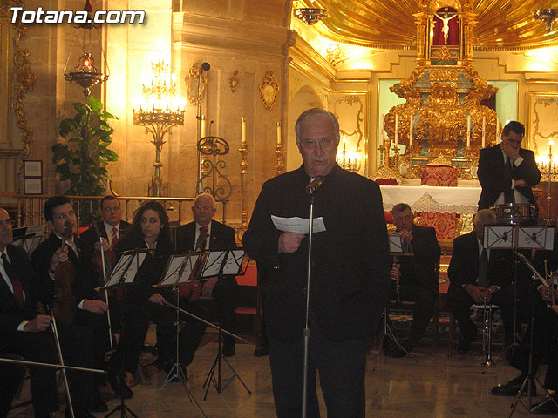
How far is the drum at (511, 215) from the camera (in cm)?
614.5
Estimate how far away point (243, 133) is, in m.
10.016
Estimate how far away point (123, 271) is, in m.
4.664
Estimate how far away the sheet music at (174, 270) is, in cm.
507.8
